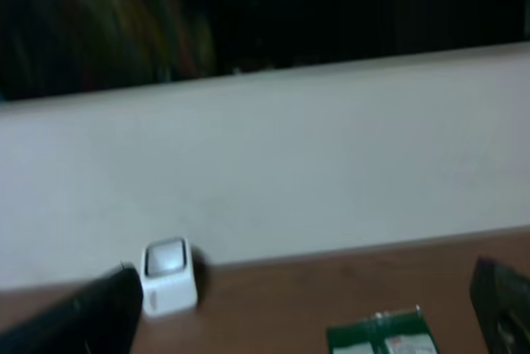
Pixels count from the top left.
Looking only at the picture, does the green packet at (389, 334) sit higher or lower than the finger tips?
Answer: lower
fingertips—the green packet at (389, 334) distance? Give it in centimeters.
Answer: about 41.2 cm
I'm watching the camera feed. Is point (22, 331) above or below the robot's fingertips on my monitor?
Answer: below
